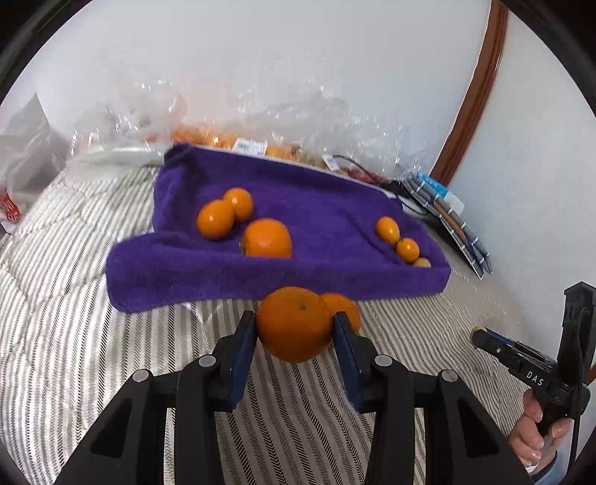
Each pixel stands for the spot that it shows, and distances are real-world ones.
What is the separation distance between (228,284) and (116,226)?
13.7 cm

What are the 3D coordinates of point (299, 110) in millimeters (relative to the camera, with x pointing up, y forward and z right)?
(306, 401, 11)

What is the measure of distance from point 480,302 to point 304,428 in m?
0.385

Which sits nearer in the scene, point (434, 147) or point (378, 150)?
point (378, 150)

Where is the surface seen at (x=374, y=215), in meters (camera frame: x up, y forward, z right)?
(0.068, 0.346, 0.127)

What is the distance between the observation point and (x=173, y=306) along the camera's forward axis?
0.141m

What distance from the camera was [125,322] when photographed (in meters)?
0.116

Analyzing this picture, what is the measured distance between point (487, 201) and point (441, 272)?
526mm

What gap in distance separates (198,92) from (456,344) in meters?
0.576

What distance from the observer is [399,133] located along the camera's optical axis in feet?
1.709

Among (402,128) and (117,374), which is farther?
(402,128)

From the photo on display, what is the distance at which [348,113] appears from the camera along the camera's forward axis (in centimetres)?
43.5

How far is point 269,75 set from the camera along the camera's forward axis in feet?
1.133

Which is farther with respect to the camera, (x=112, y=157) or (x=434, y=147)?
(x=434, y=147)

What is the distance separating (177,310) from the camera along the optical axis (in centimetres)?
14.0

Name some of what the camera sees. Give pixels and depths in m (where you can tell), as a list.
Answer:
- purple towel [317, 208]: 0.307 m
- bed [75, 354]
- big orange [294, 324]: 0.105 m

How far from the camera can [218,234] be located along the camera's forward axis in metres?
0.187

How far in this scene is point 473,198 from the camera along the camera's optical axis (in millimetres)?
552
